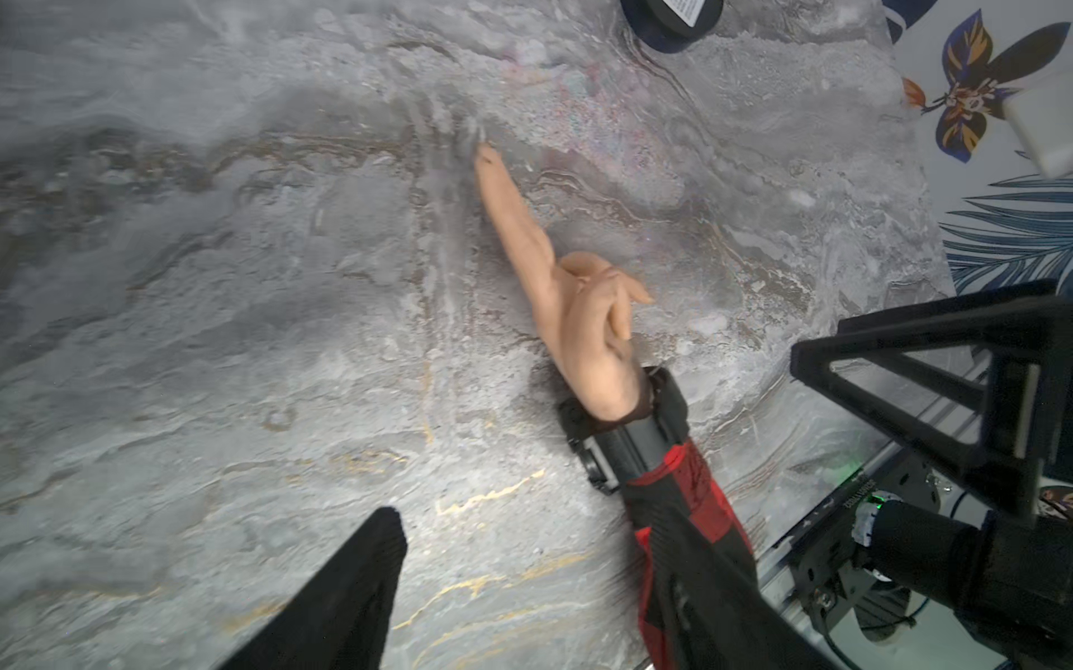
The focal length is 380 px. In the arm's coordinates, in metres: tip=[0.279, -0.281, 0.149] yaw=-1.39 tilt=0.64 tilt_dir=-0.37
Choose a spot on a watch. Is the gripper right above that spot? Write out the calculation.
Watch: pixel (620, 452)
Spot straight below the gripper: (445, 424)
Gap right in the picture ≈ 0.090 m
Gap up in the picture ≈ -0.013 m
Picture right, in the arm's axes = (cos(yaw), sin(yaw)) = (cos(-1.39), sin(-1.39)) = (0.180, -0.984)
Picture up, in the arm's axes = (-sin(yaw), cos(yaw)) = (0.984, 0.180)
Move = gap right × picture right + gap up × picture up = 0.090 × (0.180, -0.984) + (-0.013) × (0.984, 0.180) = (0.003, -0.091) m
New position = tip + move = (0.279, -0.281) + (0.003, -0.091) = (0.282, -0.372) m
Length of the move = √(0.003² + (-0.091)²) = 0.091 m
Lined up (within 0.02 m)? 0.091 ≥ 0.02, so no
